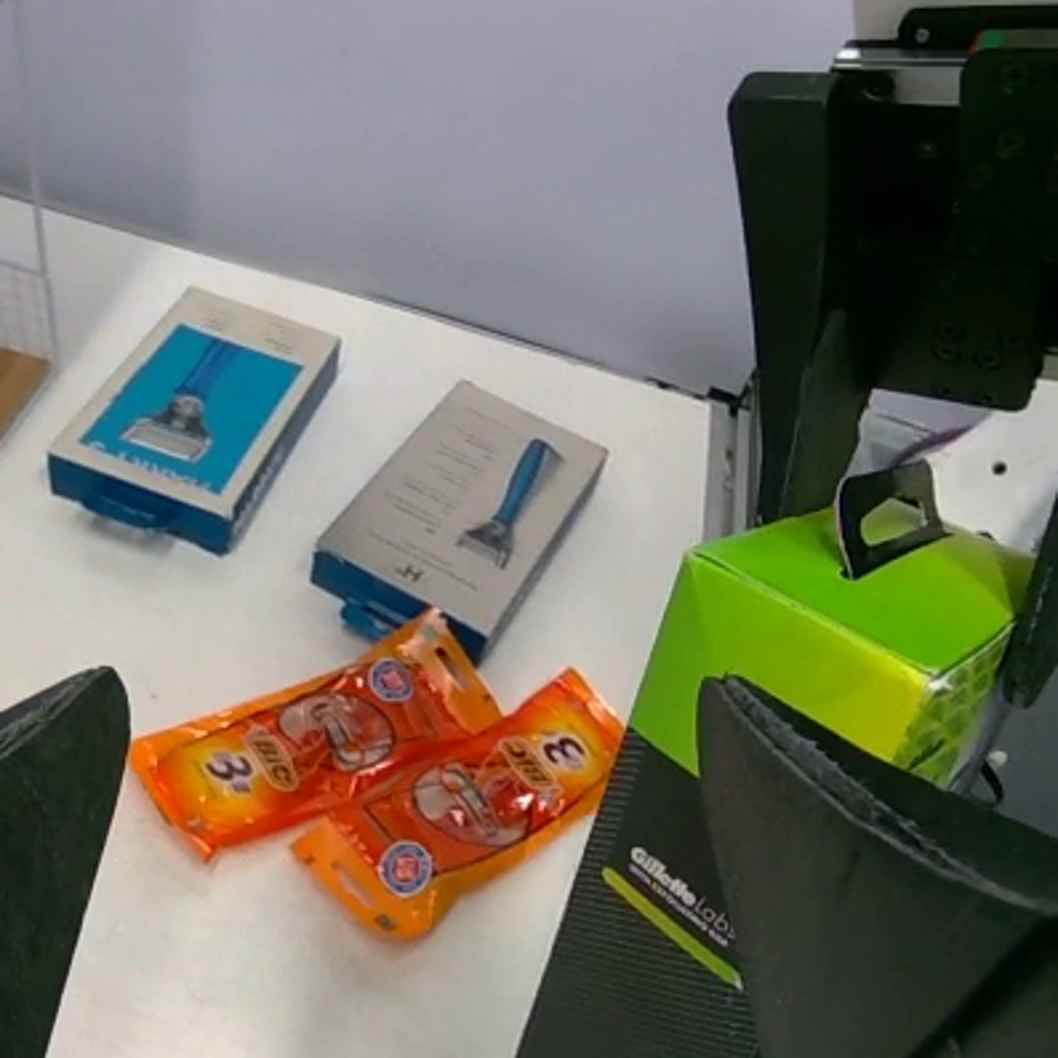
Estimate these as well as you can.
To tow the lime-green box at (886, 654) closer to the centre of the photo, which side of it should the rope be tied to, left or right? Left.
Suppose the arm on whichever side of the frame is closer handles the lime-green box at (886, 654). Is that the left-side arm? No.
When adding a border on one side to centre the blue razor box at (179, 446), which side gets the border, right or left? Left.
